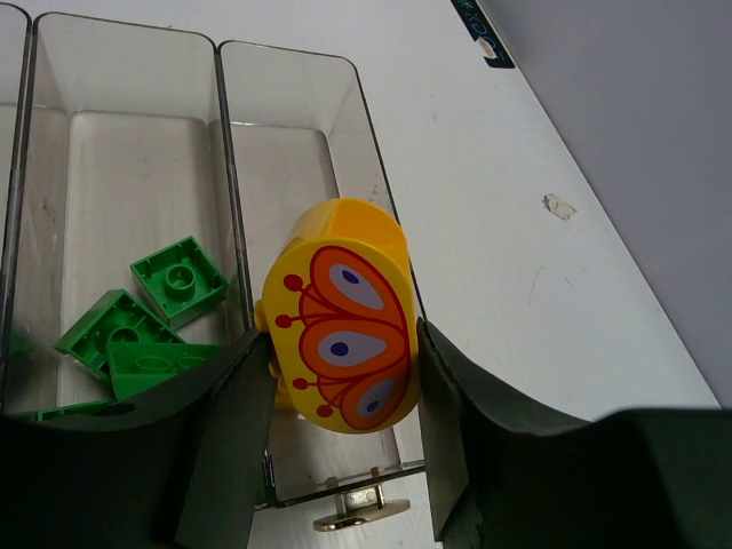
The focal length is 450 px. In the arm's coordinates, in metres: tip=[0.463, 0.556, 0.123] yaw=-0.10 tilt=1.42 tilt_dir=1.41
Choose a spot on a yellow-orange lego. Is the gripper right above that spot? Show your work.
Yellow-orange lego: at (336, 305)
Spot straight below the gripper: (347, 331)
Error right in the image ≈ -0.013 m
Error up in the image ≈ -0.007 m (as if seen from straight overhead; perspective puts the point's pixel above the landing spot)
Image right, in the arm's axes = (cos(yaw), sin(yaw)) = (cos(-0.10), sin(-0.10)) = (0.995, -0.100)
Image up, in the arm's axes = (-sin(yaw), cos(yaw)) = (0.100, 0.995)
Move = error right · image right + error up · image up = -0.013 · (0.995, -0.100) + (-0.007) · (0.100, 0.995) = (-0.014, -0.006) m
Target = tip + move = (0.463, 0.556) + (-0.014, -0.006) = (0.449, 0.550) m
Distance to move = √((-0.014)² + (-0.006)²) = 0.015 m
Lined up (within 0.02 m)? 0.015 < 0.02, so yes
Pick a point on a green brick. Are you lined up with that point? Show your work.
Green brick: at (141, 366)
Spot straight below the gripper: (347, 331)
Error right in the image ≈ -0.066 m
Error up in the image ≈ -0.002 m
Image right, in the arm's axes = (cos(yaw), sin(yaw)) = (cos(-0.10), sin(-0.10)) = (0.995, -0.100)
Image up, in the arm's axes = (-sin(yaw), cos(yaw)) = (0.100, 0.995)
Move = error right · image right + error up · image up = -0.066 · (0.995, -0.100) + (-0.002) · (0.100, 0.995) = (-0.066, 0.005) m
Target = tip + move = (0.463, 0.556) + (-0.066, 0.005) = (0.397, 0.561) m
Distance to move = √((-0.066)² + 0.005²) = 0.066 m
Lined up (within 0.02 m)? 0.066 ≥ 0.02, so no
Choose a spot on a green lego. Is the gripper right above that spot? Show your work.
Green lego: at (178, 279)
Spot straight below the gripper: (347, 331)
Error right in the image ≈ -0.062 m
Error up in the image ≈ 0.048 m
Image right, in the arm's axes = (cos(yaw), sin(yaw)) = (cos(-0.10), sin(-0.10)) = (0.995, -0.100)
Image up, in the arm's axes = (-sin(yaw), cos(yaw)) = (0.100, 0.995)
Move = error right · image right + error up · image up = -0.062 · (0.995, -0.100) + 0.048 · (0.100, 0.995) = (-0.057, 0.054) m
Target = tip + move = (0.463, 0.556) + (-0.057, 0.054) = (0.406, 0.610) m
Distance to move = √((-0.057)² + 0.054²) = 0.079 m
Lined up (within 0.02 m)? 0.079 ≥ 0.02, so no
